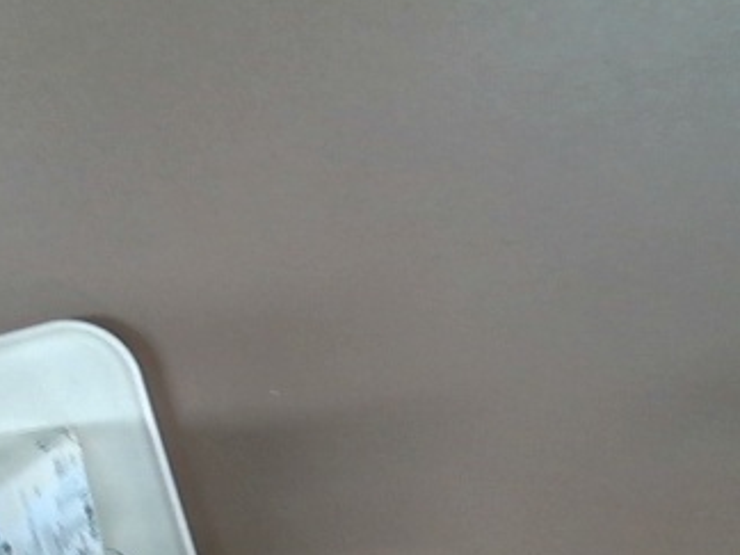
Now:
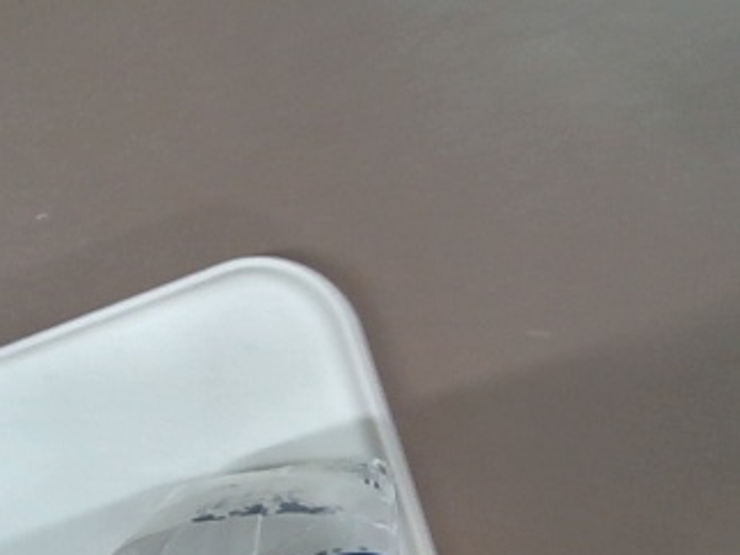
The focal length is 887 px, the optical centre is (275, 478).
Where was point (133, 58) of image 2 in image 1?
[1, 174]
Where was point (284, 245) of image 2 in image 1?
[99, 312]
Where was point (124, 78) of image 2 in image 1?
out of view
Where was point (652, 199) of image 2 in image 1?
[352, 308]
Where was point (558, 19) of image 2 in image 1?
[288, 180]
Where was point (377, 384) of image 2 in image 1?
[158, 415]
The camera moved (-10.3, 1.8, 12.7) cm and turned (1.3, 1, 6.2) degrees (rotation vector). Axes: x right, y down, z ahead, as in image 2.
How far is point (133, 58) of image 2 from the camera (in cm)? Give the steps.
Same point in image 1: (1, 174)
Lens distortion: small
With the camera's turn undone = (1, 174) rotated by (-1.3, -1, -6.2) degrees = (-44, 227)
Disparity in x = -44 − 133 = -177 px
Pixels from centre = -44 − 275 = -319 px
Depth = (focal length × move right − pixels from centre × move ahead) ÷ disparity = (887 × (-10.3) − (-319) × 12.7) ÷ (-177) = (-9136.1 − (-4051.3)) ÷ (-177) = -5084.8 ÷ (-177) = 28.7 cm
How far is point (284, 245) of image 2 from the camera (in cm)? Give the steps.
Same point in image 1: (99, 312)
Lens distortion: small
With the camera's turn undone = (99, 312) rotated by (-1.3, -1, -6.2) degrees = (68, 353)
Disparity in x = 68 − 284 = -216 px
Pixels from centre = 68 − 275 = -207 px
Depth = (focal length × move right − pixels from centre × move ahead) ÷ disparity = (887 × (-10.3) − (-207) × 12.7) ÷ (-216) = (-9136.1 − (-2628.9)) ÷ (-216) = -6507.2 ÷ (-216) = 30.1 cm
